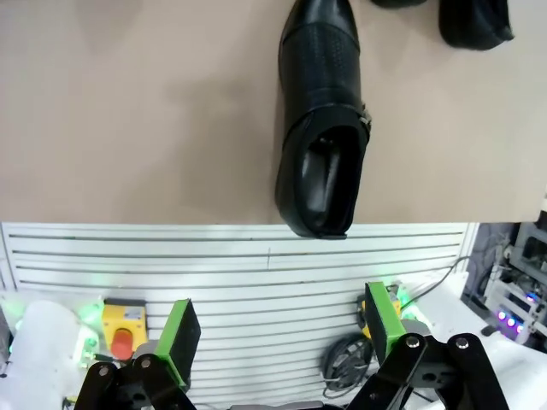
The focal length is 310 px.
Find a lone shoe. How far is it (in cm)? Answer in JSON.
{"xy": [320, 128], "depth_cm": 24.1}
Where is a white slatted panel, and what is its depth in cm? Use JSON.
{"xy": [213, 265], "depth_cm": 50.9}
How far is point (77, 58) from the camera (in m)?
0.240
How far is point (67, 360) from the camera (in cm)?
37.5
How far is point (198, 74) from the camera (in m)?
0.282
